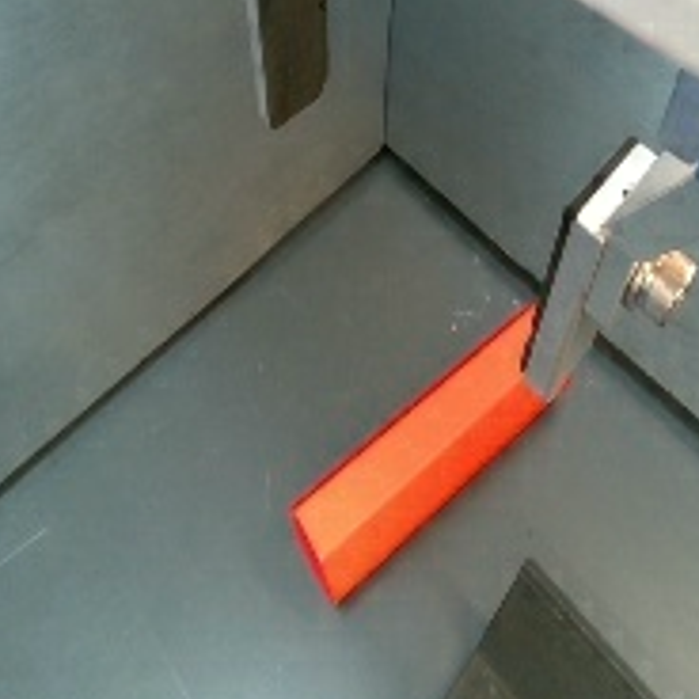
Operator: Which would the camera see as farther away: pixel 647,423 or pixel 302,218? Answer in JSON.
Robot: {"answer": "pixel 302,218"}
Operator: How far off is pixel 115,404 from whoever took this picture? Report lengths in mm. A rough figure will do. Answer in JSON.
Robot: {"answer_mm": 332}
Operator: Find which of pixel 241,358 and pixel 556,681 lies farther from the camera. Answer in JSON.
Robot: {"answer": "pixel 241,358"}
